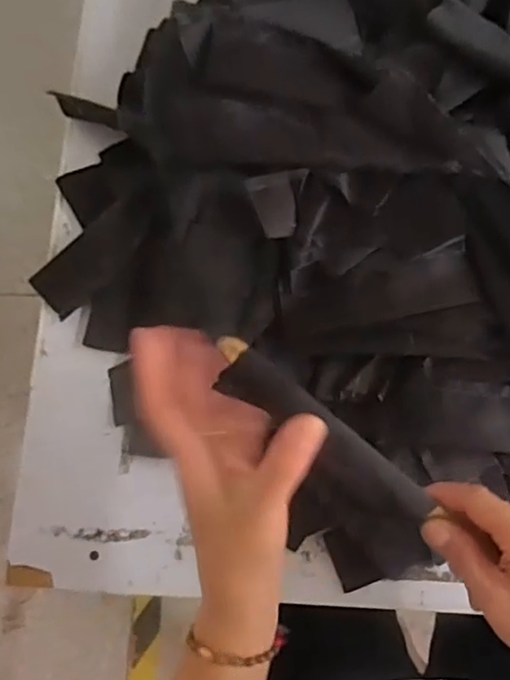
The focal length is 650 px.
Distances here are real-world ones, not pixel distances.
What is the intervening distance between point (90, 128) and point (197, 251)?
186 millimetres

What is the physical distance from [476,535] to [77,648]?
112.5 cm

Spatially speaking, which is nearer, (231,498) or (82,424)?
(231,498)

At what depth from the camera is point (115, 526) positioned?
1.762 feet

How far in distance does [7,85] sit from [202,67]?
53.23 inches

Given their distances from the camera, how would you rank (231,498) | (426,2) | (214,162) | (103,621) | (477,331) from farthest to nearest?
(103,621) > (426,2) > (214,162) > (477,331) > (231,498)

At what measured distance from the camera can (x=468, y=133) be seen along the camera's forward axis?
0.543 m

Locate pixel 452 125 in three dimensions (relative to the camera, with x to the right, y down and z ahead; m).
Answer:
(0.156, -0.165, 0.524)

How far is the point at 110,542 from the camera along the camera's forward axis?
53.1 cm

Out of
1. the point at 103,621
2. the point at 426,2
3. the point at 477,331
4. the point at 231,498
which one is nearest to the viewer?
the point at 231,498

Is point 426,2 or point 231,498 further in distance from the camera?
point 426,2

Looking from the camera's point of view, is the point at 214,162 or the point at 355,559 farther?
the point at 214,162

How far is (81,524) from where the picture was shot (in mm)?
540

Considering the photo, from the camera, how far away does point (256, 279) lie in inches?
20.88

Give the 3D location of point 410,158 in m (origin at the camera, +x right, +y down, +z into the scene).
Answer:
(0.123, -0.139, 0.523)

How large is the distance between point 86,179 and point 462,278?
13.94 inches

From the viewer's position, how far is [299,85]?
1.790 feet

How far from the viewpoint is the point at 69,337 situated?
1.946ft

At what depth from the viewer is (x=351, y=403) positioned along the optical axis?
49.3cm

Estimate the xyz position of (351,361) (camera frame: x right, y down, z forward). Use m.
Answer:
(0.076, 0.018, 0.503)

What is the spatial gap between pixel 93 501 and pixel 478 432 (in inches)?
12.66

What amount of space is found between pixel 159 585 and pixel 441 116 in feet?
1.424

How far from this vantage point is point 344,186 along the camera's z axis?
53.1 centimetres
